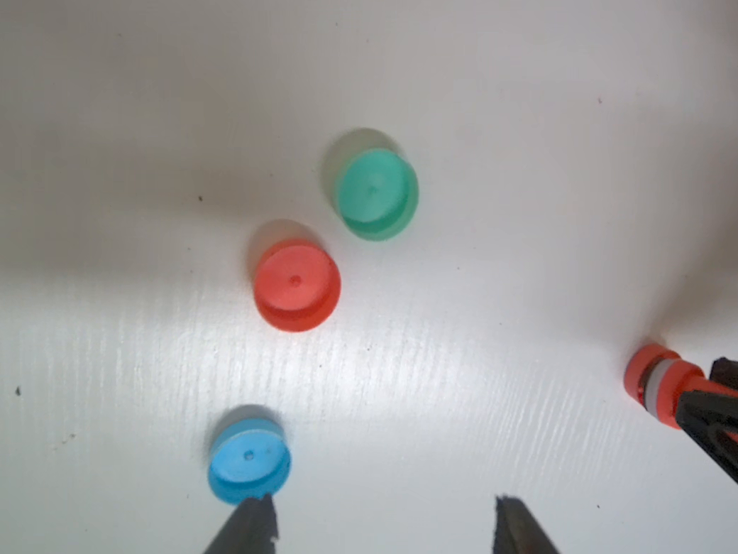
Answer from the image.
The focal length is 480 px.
Numbering them 1 and 2 from the right in this photo, which gets number 1, the green cap at pixel (376, 192) or the blue cap at pixel (248, 462)? the green cap
If a tracker's offset is estimated x minus true x (rightward positive), and it put the estimate on the blue cap at pixel (248, 462) when the truth was the green cap at pixel (376, 192), is the offset positive or negative? negative
